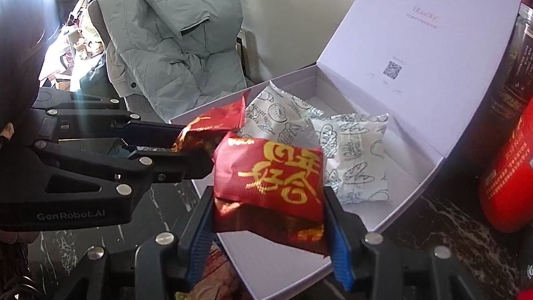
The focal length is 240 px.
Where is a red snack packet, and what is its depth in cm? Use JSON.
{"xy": [266, 185], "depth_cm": 9.5}
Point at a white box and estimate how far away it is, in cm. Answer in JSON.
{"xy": [435, 10], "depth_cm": 22.1}
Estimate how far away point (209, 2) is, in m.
0.719
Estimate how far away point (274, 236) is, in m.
0.095
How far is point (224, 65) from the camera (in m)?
0.848
